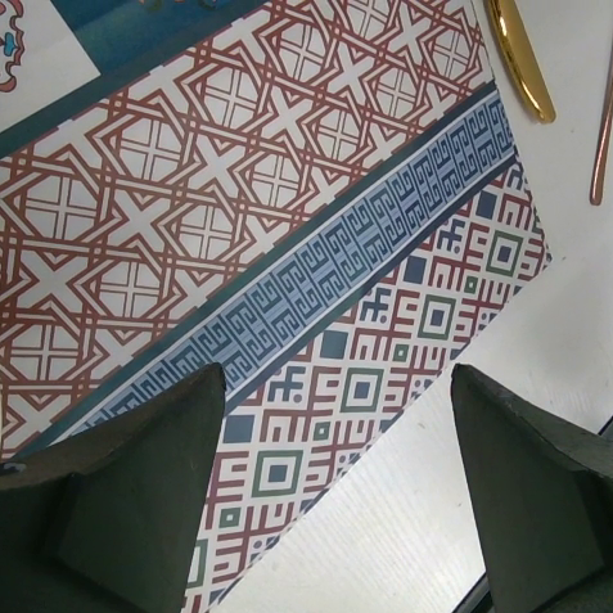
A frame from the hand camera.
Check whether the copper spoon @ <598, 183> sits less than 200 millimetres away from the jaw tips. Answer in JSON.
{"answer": false}
